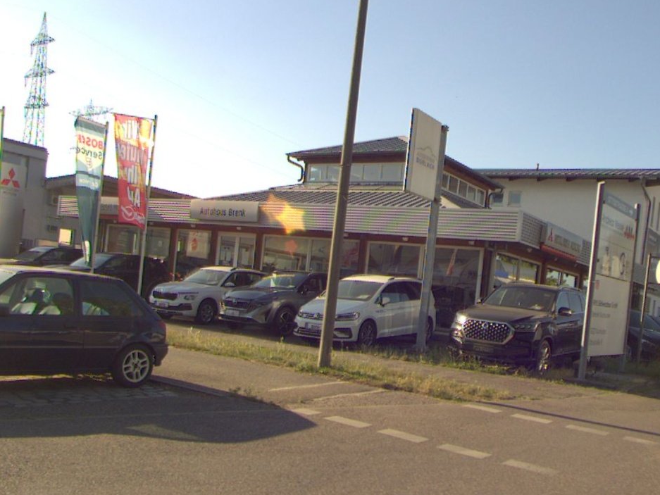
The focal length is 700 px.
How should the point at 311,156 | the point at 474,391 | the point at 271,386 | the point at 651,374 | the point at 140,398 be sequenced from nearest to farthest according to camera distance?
the point at 140,398, the point at 271,386, the point at 474,391, the point at 651,374, the point at 311,156

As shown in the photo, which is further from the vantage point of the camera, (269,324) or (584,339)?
(269,324)

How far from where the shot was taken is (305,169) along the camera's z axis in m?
29.9

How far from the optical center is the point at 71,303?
8.31 meters

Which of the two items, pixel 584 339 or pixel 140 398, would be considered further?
pixel 584 339

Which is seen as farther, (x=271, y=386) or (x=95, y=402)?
(x=271, y=386)

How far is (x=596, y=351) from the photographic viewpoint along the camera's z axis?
12877 mm

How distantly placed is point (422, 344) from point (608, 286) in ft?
14.3

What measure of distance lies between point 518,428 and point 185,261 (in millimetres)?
25546

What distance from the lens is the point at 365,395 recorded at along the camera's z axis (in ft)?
30.9

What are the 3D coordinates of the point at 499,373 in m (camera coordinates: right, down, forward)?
(3.18, 2.28, 12.73)

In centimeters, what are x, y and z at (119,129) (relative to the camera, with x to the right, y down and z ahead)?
(-566, -304, 1973)

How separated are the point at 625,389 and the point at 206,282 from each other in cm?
1177

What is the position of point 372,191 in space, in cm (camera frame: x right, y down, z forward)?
(165, -200, 2658)

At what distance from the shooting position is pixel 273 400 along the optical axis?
8437 millimetres

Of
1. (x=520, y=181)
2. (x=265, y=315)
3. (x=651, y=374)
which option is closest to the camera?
(x=651, y=374)

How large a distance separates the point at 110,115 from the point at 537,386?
45.0ft

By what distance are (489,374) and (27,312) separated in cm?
792

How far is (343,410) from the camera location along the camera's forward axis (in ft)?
26.9

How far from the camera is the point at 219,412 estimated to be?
746 centimetres

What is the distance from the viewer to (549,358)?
1324 cm

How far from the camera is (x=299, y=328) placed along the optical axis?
15.8m

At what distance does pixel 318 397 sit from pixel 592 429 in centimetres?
351
